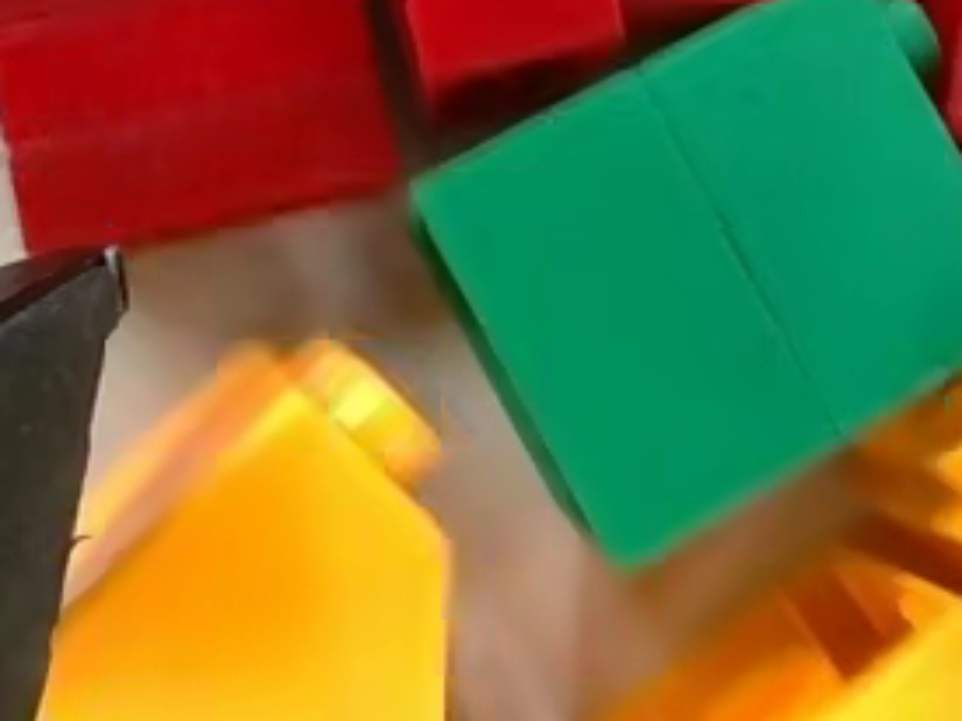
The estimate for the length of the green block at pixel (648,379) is 0.03 m.
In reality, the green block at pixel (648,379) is 0.02 m wide.
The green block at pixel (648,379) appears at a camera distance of 0.10 m.
